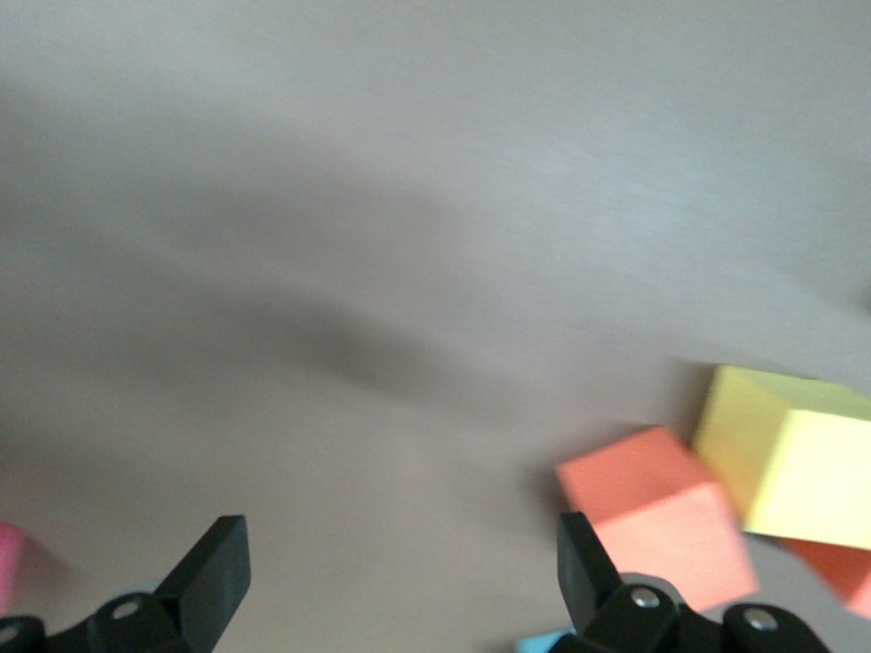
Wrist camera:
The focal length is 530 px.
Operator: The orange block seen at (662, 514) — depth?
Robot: Somewhere near 234 millimetres.
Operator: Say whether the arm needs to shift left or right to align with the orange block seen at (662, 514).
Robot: My answer: right.
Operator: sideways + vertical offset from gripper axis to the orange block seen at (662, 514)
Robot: Shift 111 millimetres right and 32 millimetres down.
